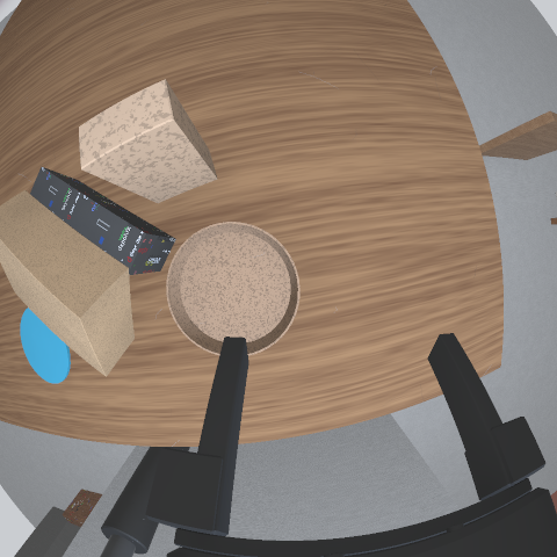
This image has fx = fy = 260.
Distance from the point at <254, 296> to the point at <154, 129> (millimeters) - 146 millimeters
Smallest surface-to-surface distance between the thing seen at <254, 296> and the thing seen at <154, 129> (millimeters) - 40 millimeters
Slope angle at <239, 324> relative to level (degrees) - 0°
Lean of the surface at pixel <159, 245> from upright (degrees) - 0°
